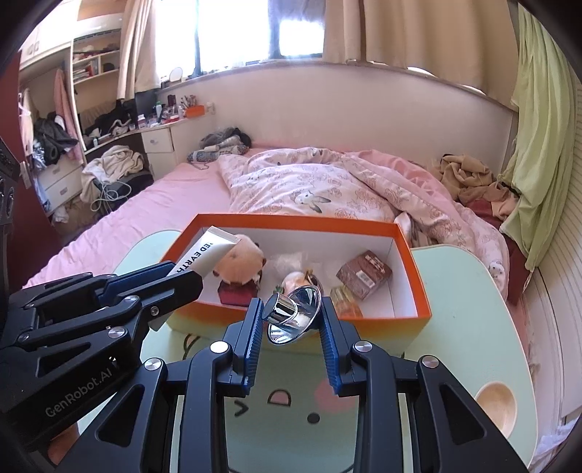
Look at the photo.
1. How much further from the camera does the pale green worktop seen at (x=454, y=291) appear to be than the shiny metal funnel-shaped cup seen at (x=293, y=314)? Tell me briefly.
It's 4.9 inches farther away.
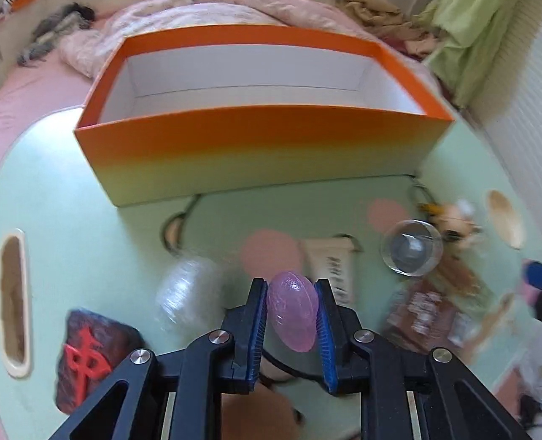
2. How much further from the camera does the spot at (x=113, y=36) appear to be than the orange box seen at (x=264, y=143)? Tell me briefly.
It's 8.7 inches farther away.
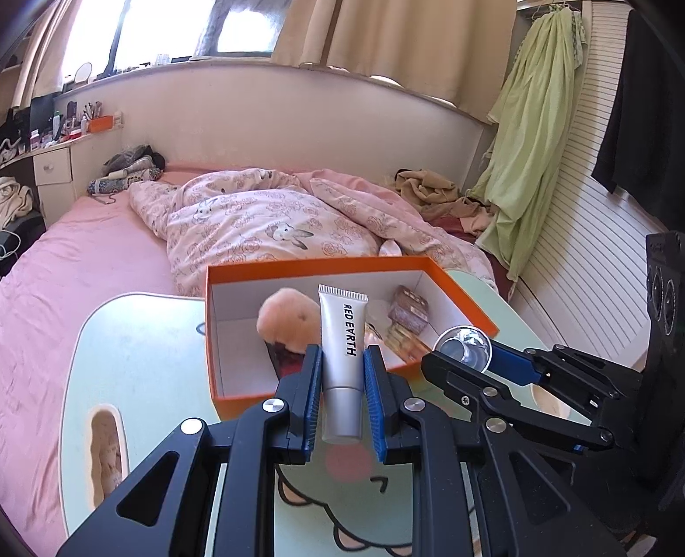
3. How much further from the camera does the spot at (x=279, y=127) appear to be than the silver Red Earth tube seen at (x=344, y=356)? Tell me briefly.
It's 38.2 inches farther away.
